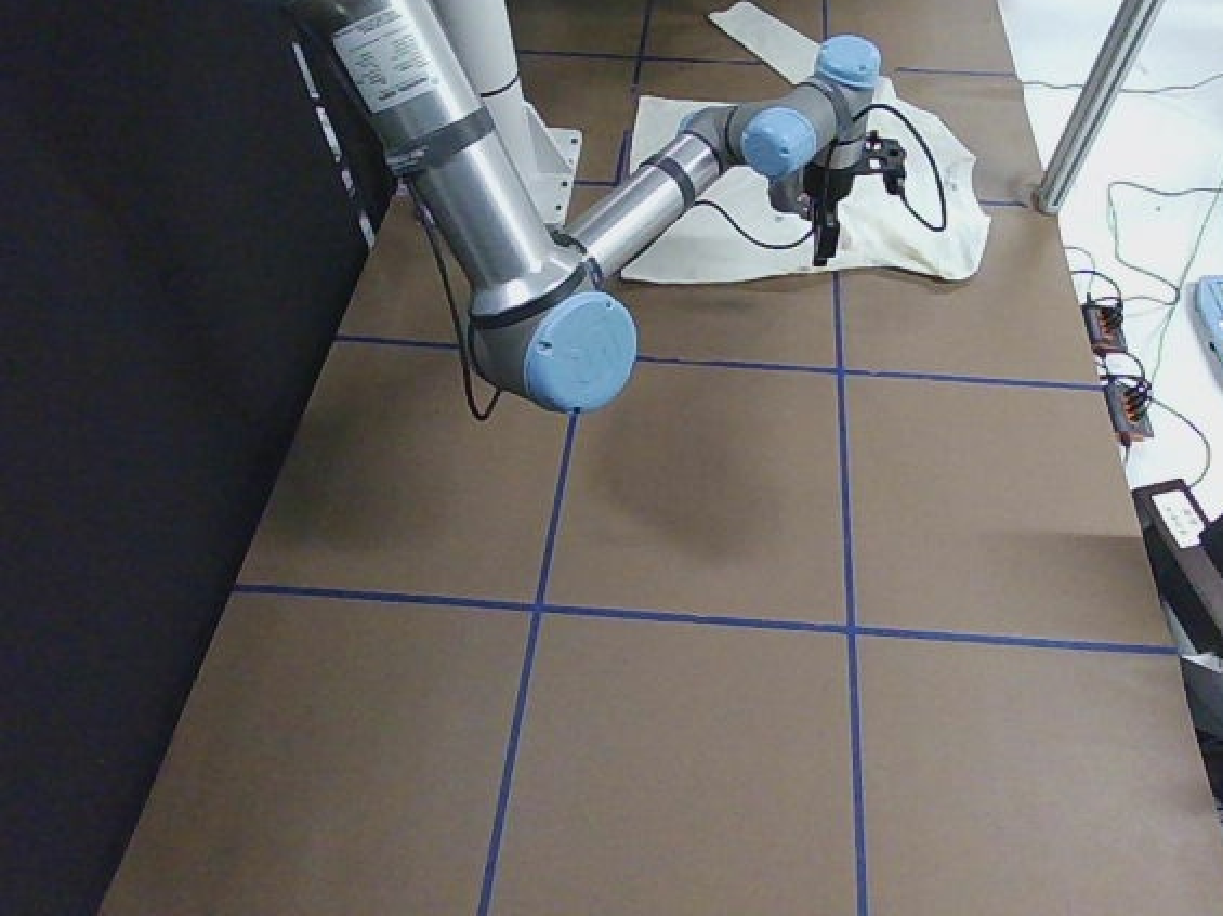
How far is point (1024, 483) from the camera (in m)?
1.122
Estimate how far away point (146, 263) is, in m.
0.893
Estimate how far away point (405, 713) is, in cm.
95.1
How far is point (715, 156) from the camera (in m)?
0.985
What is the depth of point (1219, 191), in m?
1.620
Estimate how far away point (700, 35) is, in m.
1.772
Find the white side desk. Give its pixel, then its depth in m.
(1146, 195), 1.618 m
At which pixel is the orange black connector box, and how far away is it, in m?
(1102, 321), 1.380 m
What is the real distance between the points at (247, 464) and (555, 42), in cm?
110.4
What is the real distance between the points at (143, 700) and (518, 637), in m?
0.443
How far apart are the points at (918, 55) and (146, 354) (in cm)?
153.4
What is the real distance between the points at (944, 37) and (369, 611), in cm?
161.9
